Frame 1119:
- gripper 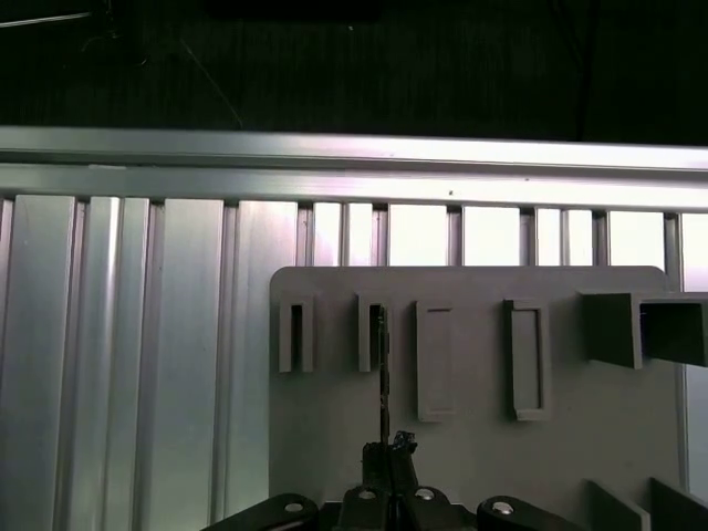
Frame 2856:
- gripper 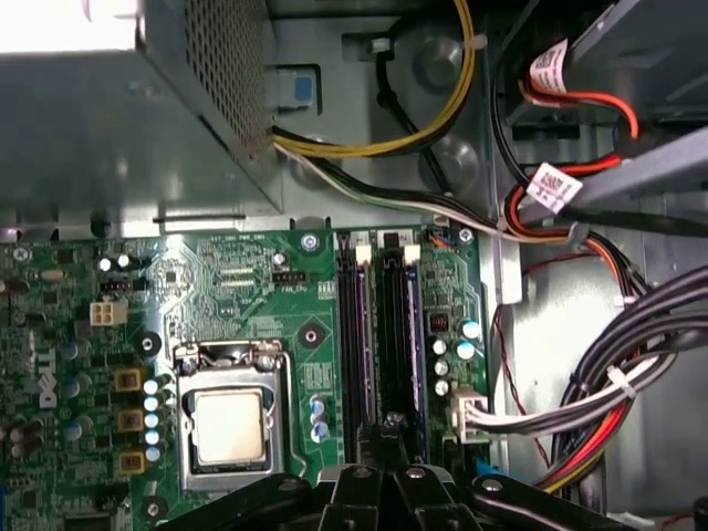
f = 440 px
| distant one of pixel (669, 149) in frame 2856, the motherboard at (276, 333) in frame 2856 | motherboard at (276, 333) in frame 2856 |
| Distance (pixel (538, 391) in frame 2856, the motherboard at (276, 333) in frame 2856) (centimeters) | 13.5 |
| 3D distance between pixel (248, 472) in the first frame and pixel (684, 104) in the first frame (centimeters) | 126.7 |
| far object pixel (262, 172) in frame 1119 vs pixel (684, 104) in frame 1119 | pixel (684, 104) in frame 1119 |
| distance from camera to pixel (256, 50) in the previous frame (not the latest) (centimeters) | 101.4 |
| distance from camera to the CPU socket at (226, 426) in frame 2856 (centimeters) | 19.5 |
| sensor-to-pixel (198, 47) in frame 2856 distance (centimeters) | 9.1 |
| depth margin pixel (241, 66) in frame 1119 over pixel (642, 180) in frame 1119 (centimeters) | 77.3 |
